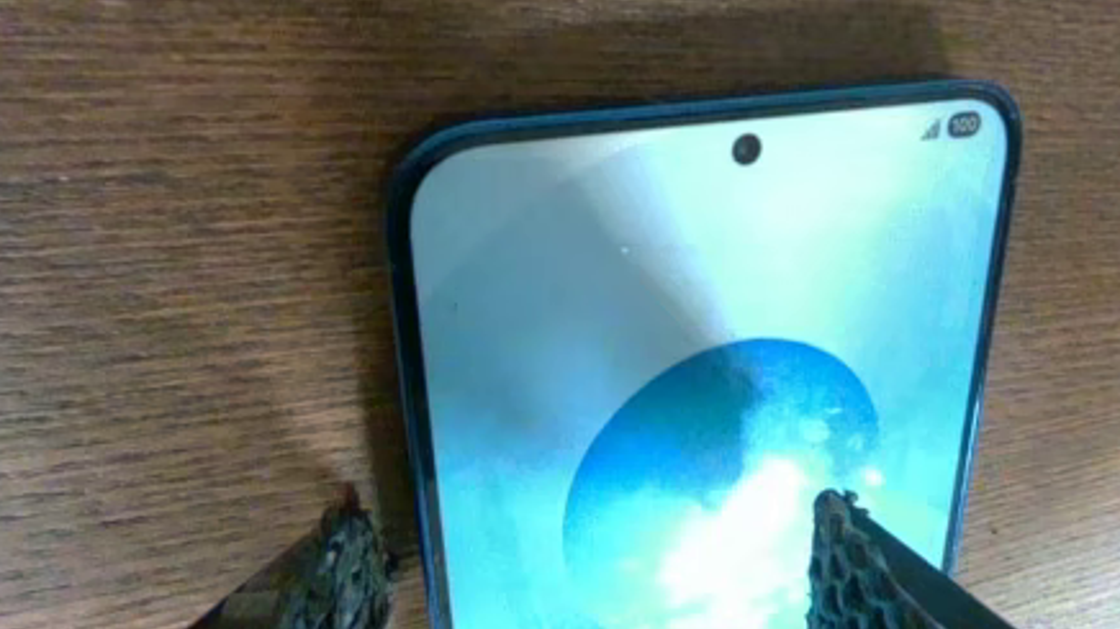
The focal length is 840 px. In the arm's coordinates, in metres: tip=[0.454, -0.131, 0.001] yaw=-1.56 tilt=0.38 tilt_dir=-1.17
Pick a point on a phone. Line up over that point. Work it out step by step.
Phone: pixel (697, 270)
Spot straight below the gripper: (585, 539)
Offset right in the picture ≈ 0.013 m
Offset up in the picture ≈ 0.032 m
Picture right, in the arm's axes = (cos(yaw), sin(yaw)) = (cos(-1.56), sin(-1.56)) = (0.011, -1.000)
Picture up, in the arm's axes = (-sin(yaw), cos(yaw)) = (1.000, 0.011)
Move = offset right × picture right + offset up × picture up = 0.013 × (0.011, -1.000) + 0.032 × (1.000, 0.011) = (0.032, -0.013) m
New position = tip + move = (0.454, -0.131) + (0.032, -0.013) = (0.486, -0.144) m
Distance to move = √(0.032² + (-0.013)²) = 0.035 m
Already lined up (within 0.02 m)? 0.035 ≥ 0.02, so no
